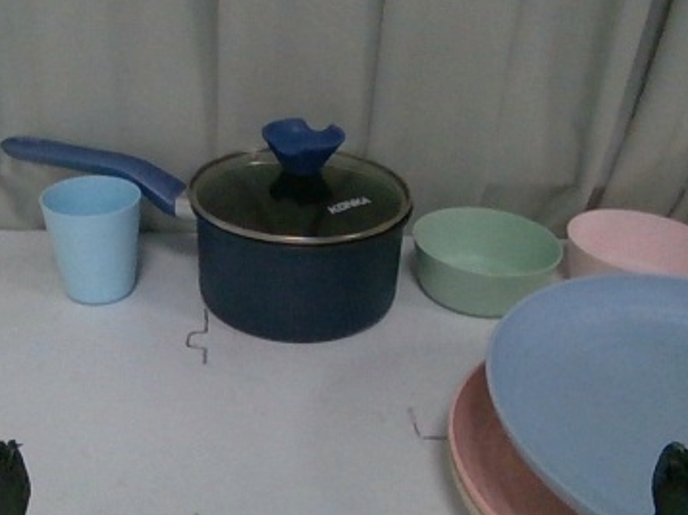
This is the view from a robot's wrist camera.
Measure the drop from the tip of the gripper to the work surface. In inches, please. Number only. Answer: 10.1
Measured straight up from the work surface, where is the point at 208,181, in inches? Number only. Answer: 3.7
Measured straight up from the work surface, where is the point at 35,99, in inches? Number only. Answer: 5.5
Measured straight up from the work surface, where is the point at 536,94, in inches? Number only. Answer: 5.5
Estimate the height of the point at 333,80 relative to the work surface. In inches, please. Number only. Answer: 6.1
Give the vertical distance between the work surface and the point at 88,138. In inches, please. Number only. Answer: 4.2
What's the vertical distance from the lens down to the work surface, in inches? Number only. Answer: 12.8
